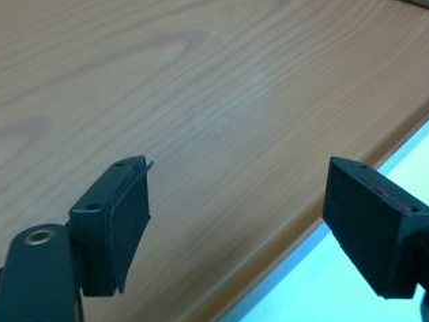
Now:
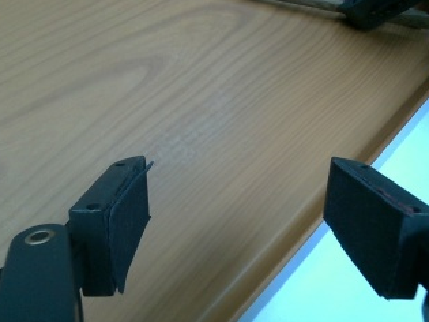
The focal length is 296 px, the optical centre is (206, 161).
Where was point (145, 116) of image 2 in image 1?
[182, 86]
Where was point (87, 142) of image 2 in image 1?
[128, 106]
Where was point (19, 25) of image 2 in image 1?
out of view
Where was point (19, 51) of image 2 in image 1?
[68, 19]
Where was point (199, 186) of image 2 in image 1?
[232, 154]
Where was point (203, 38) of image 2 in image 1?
[241, 18]
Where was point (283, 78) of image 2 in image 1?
[318, 60]
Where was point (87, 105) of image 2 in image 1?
[129, 72]
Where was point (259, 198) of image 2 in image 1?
[289, 170]
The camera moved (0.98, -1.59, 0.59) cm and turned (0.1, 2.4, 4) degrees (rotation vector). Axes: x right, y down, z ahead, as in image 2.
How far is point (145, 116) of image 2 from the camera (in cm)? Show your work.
Same point in image 1: (182, 86)
Lens distortion: small
Without the rotation = (182, 86) rotated by (-0.1, -2.4, -4) degrees = (164, 88)
Disparity in y = 88 − 116 = -28 px
Pixels from centre = 88 − 161 = -73 px
Depth = (focal length × move down − pixels from centre × move ahead) / disparity = (296 × (-1.59) − (-73) × 0.59) / (-28) = (-470.64 − (-43.07)) / (-28) = -427.57 / (-28) = 15.3 cm
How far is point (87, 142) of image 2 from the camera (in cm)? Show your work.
Same point in image 1: (128, 106)
Lens distortion: small
Without the rotation = (128, 106) rotated by (-0.1, -2.4, -4) degrees = (111, 112)
Disparity in y = 112 − 142 = -30 px
Pixels from centre = 112 − 161 = -49 px
Depth = (focal length × move down − pixels from centre × move ahead) / disparity = (296 × (-1.59) − (-49) × 0.59) / (-30) = (-470.64 − (-28.91)) / (-30) = -441.73 / (-30) = 14.7 cm
